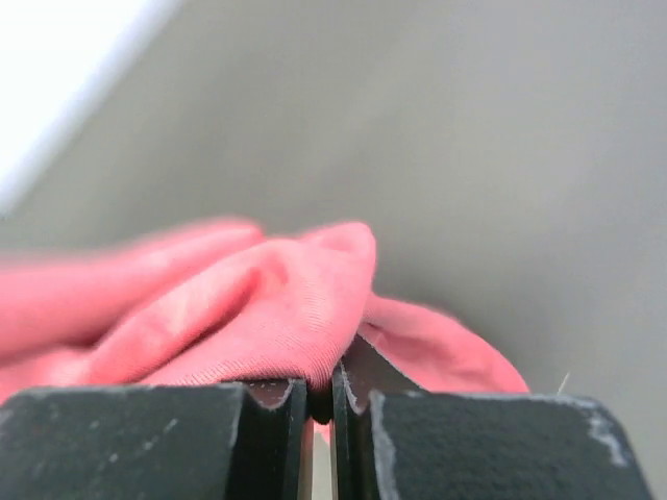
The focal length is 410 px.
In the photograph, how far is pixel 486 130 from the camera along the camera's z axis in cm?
38.0

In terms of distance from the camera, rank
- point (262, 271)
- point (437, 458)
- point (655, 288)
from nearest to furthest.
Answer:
point (437, 458) < point (262, 271) < point (655, 288)

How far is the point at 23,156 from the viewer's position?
52.9 cm

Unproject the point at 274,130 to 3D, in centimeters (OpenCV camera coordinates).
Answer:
(-6.3, -13.2, 44.0)

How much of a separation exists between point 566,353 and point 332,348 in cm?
29.6

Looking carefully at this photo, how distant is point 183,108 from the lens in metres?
0.48

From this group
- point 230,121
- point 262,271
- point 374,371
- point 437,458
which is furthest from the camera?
point 230,121

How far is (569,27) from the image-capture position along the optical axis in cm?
38.4

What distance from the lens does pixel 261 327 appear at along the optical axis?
98 millimetres

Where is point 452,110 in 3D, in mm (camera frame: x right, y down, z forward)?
(115, -138, 393)

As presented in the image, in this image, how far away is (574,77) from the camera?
0.37 metres

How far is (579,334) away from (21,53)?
659mm

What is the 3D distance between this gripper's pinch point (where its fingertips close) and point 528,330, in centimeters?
24.7

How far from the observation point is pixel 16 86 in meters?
0.49

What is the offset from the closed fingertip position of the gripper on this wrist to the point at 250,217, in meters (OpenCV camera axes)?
(-0.082, -0.058, 0.272)

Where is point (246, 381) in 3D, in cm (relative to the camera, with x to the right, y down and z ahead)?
(-1.7, 2.5, 8.0)

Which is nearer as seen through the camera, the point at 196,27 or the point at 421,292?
the point at 421,292

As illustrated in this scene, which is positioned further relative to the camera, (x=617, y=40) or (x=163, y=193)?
(x=163, y=193)

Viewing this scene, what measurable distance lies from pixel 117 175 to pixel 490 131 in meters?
0.42

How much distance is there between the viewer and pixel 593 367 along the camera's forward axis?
31.3 centimetres

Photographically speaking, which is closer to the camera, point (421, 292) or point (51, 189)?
point (421, 292)

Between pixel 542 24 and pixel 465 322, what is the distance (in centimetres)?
29.9

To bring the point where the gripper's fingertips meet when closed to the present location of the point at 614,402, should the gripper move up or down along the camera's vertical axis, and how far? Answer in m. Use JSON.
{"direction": "down", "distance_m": 0.092}

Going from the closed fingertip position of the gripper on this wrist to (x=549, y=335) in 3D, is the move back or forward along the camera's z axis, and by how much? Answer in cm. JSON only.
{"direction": "forward", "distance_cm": 17.6}

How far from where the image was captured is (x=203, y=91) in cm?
47.9

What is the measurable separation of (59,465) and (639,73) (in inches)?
18.57

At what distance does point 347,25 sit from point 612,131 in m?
0.29
